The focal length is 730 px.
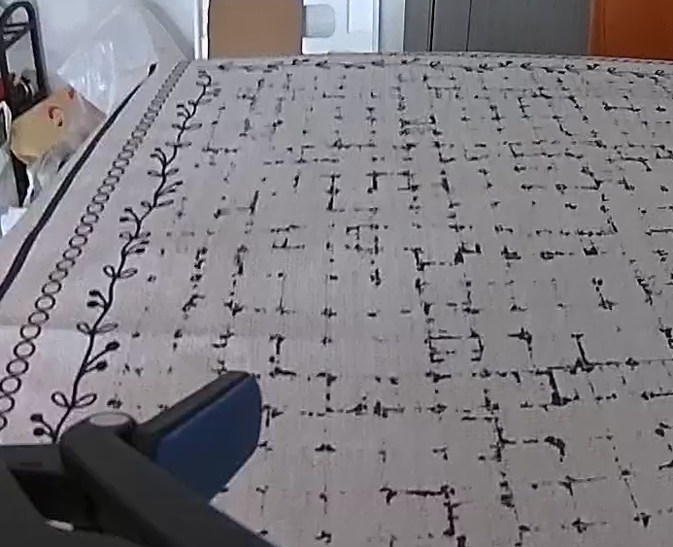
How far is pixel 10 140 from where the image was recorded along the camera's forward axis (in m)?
1.625

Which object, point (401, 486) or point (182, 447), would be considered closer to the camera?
point (182, 447)

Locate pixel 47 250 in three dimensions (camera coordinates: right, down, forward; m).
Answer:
(-0.163, -0.010, 0.381)

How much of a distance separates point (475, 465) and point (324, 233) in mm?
159

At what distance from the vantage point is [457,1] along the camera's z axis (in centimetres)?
174.0

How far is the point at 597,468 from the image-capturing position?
0.255 metres

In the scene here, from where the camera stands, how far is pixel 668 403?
0.277 metres

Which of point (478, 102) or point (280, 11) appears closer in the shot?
point (478, 102)

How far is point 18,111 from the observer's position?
1.755 meters

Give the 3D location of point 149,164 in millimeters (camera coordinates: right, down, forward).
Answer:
(-124, -67, 457)

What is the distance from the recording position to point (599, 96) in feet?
1.712

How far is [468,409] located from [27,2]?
6.174ft

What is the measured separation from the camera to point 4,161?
5.257 ft

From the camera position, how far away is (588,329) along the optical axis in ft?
1.047

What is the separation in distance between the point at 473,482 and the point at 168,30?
1.727 metres

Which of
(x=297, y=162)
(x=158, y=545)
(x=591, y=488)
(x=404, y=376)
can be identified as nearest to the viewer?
(x=158, y=545)

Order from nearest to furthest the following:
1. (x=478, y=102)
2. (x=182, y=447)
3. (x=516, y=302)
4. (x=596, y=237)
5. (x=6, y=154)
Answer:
(x=182, y=447), (x=516, y=302), (x=596, y=237), (x=478, y=102), (x=6, y=154)

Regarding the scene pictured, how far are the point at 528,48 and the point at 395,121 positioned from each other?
146.2cm

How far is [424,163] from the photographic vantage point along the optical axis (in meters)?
0.443

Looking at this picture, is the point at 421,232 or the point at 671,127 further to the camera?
the point at 671,127

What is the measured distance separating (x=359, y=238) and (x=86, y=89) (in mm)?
1495

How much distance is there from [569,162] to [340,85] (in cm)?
20.3

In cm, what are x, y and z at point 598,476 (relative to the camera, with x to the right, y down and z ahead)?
(9.5, 7.8, 25.2)
